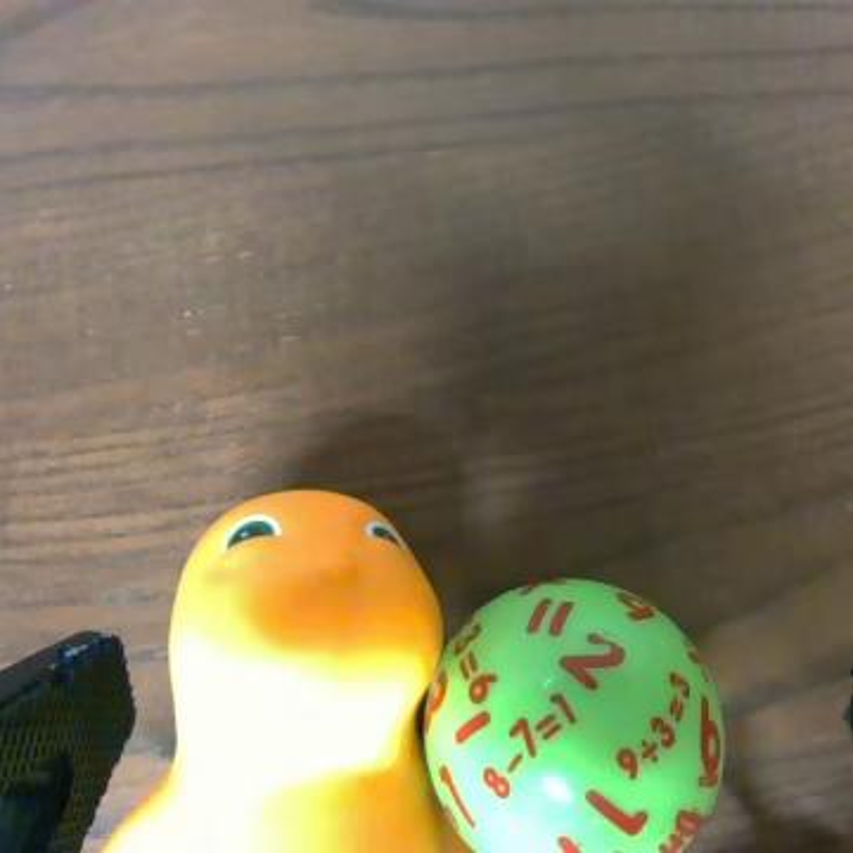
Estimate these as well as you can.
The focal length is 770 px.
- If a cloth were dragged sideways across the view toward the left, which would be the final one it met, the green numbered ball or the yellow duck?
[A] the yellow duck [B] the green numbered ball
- A
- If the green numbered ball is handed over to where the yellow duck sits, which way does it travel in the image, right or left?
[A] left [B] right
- A
